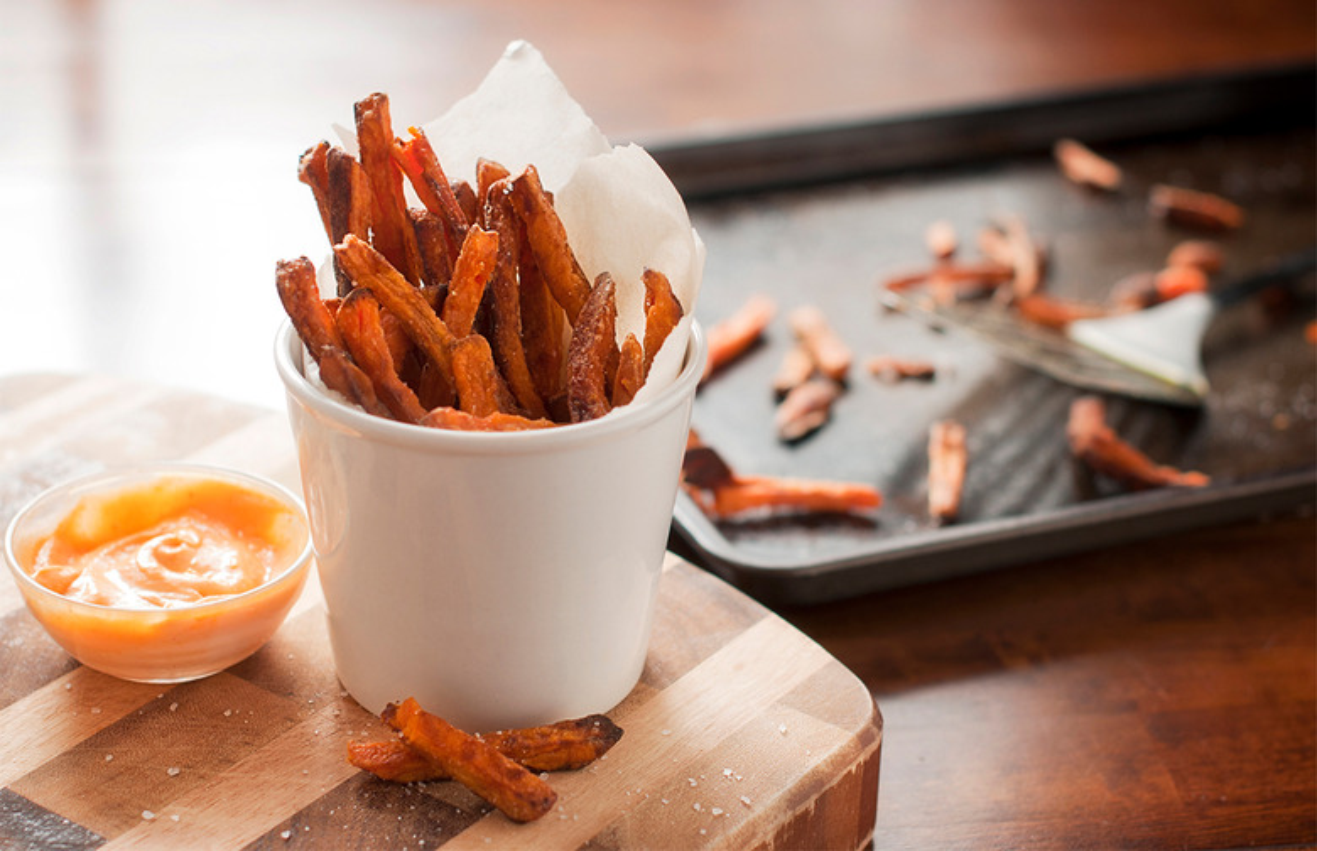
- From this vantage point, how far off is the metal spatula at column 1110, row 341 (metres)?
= 0.772
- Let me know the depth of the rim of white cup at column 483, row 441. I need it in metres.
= 0.451
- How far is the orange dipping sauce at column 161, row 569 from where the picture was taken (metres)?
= 0.514
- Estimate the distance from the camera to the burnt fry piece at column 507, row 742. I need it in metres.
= 0.485
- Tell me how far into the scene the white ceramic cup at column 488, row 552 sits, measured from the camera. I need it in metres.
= 0.471
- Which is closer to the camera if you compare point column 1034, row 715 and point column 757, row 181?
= point column 1034, row 715
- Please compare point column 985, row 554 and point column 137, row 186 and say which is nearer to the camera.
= point column 985, row 554
